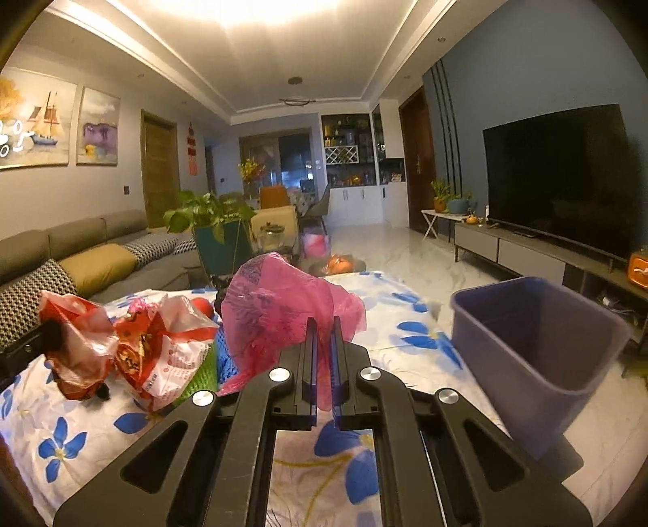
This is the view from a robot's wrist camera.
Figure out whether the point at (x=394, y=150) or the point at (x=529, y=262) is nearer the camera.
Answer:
The point at (x=529, y=262).
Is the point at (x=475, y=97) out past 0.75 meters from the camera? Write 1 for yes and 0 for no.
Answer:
1
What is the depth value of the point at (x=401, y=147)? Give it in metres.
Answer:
4.08 meters.
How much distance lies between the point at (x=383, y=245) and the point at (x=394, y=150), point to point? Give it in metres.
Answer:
2.09 meters.
